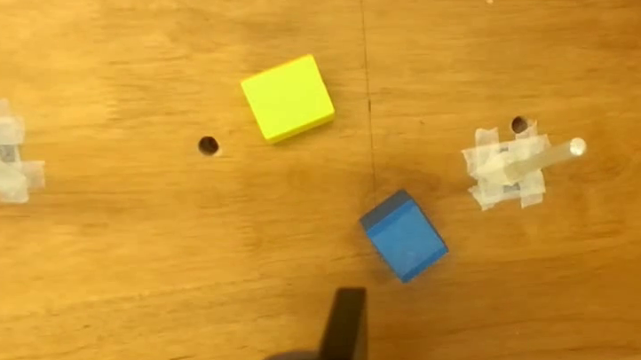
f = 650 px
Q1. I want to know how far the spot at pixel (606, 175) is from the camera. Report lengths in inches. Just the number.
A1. 13.6

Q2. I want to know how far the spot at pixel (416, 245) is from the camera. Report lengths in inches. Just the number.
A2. 12.3

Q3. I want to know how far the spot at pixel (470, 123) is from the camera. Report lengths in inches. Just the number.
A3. 13.3

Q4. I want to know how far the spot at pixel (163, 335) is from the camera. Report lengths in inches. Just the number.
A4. 13.6

